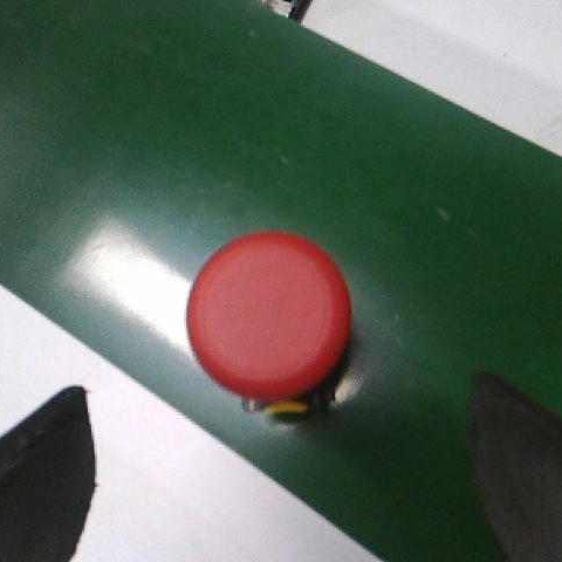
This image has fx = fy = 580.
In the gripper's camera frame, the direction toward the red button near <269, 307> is up.
